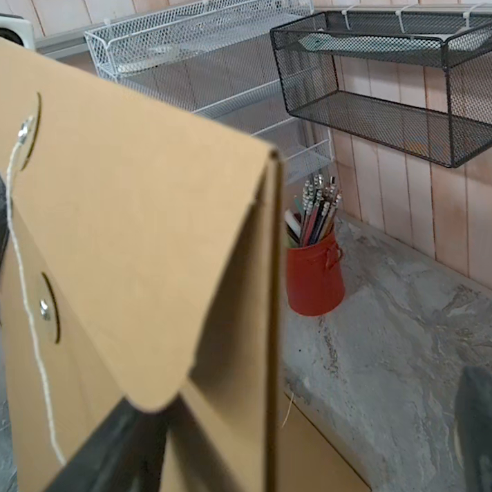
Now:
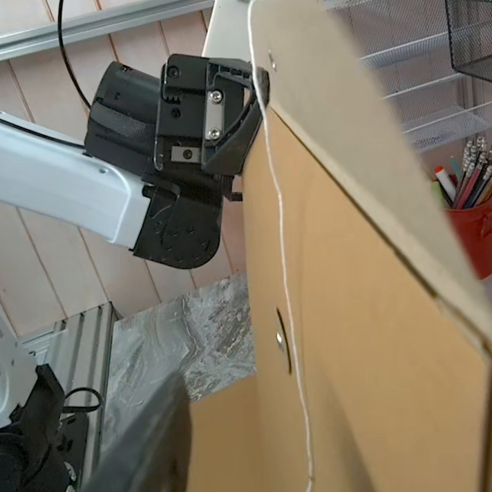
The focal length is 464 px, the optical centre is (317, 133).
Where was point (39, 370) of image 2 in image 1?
out of view
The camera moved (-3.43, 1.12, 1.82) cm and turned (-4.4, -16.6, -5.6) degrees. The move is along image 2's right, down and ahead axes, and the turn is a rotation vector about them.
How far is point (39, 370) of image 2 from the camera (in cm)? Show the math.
In image 1: out of view, so can't triangulate
Estimated depth: about 46.9 cm
